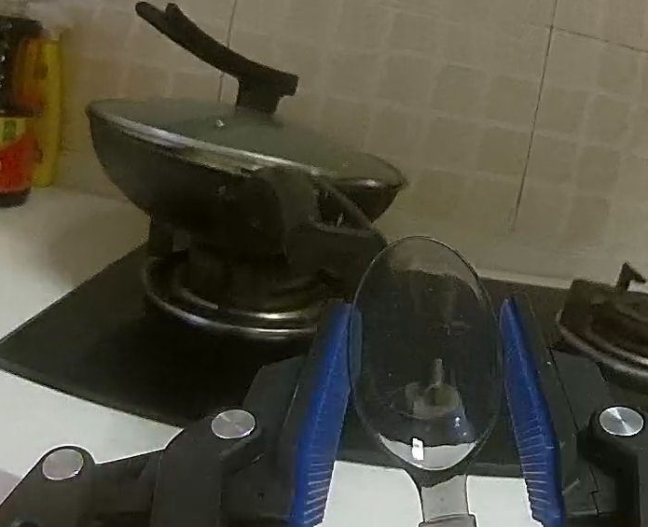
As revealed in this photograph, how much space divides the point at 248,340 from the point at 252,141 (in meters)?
0.164

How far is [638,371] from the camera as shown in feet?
1.553

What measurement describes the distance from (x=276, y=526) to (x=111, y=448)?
0.277m

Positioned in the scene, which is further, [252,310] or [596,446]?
[252,310]

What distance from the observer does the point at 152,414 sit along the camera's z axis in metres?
0.349

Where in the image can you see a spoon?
[422,350]

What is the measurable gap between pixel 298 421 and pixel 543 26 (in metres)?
0.782

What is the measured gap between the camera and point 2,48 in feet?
2.029

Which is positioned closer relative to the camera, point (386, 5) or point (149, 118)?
point (149, 118)

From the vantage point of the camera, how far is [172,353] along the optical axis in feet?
1.397

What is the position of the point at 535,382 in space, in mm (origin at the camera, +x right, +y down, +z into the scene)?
(35, 21, 92)

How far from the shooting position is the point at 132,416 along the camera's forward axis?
346mm

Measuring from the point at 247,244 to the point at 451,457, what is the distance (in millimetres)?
375

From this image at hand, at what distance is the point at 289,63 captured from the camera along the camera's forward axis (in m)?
0.768

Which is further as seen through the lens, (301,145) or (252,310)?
(252,310)

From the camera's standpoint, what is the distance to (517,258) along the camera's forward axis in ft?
2.664

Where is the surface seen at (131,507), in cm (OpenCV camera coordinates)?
(-2.9, 3.6, 7.5)

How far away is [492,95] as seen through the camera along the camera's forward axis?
0.750 meters
